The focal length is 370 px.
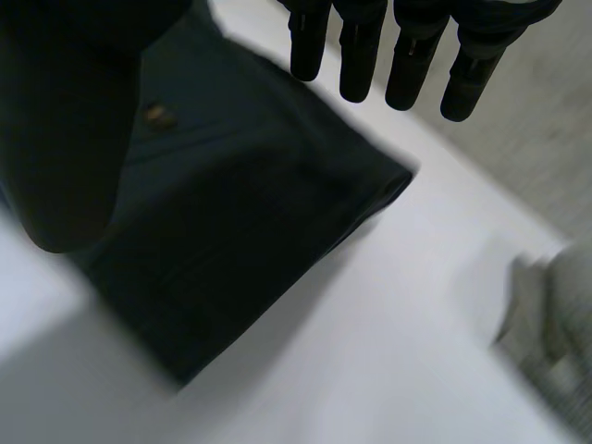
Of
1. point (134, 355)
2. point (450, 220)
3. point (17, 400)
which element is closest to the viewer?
point (17, 400)

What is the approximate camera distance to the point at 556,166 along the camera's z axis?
54.0 centimetres

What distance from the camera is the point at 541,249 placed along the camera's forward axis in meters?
0.490

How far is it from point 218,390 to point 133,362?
0.126 ft

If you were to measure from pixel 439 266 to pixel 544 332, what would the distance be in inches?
3.71

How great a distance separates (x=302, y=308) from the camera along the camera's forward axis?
213 millimetres

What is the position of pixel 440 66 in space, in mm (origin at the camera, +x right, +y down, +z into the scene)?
(229, -236, 559)

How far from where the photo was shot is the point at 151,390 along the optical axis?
14.7 cm

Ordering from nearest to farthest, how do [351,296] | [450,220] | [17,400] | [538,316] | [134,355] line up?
1. [17,400]
2. [134,355]
3. [351,296]
4. [538,316]
5. [450,220]

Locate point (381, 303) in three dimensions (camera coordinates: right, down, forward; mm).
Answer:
(61, 58, 249)

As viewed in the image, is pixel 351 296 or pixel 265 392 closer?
pixel 265 392

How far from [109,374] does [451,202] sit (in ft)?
1.322

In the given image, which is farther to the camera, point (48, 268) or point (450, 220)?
point (450, 220)

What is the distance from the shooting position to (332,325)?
21.5cm

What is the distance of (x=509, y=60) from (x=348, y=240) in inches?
17.04

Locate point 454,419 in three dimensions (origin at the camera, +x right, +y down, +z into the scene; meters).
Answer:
(0.096, 0.119, 0.214)

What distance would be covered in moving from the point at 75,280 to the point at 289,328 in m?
0.107

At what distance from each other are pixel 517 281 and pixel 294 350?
279mm

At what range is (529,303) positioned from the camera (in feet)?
1.058

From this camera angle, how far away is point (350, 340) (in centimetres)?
21.4

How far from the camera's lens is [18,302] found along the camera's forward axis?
14.4cm

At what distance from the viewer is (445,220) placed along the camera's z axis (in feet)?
1.278

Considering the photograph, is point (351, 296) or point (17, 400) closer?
point (17, 400)
